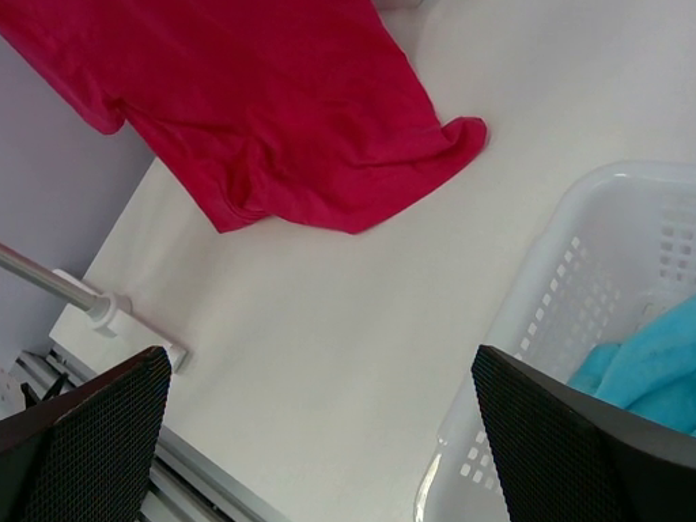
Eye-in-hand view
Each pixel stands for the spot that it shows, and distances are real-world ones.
Next, the distance between the spot at pixel <419, 294> and the spot at pixel <562, 507>. Roughly is fine.
Estimated: 39 centimeters.
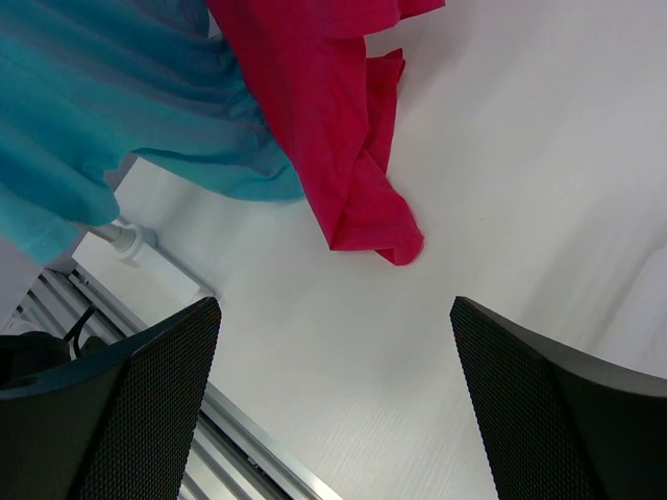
Next, the distance between the spot at pixel <585, 451> and the spot at pixel <286, 238>. Roughly is fine.
Estimated: 42 centimeters.
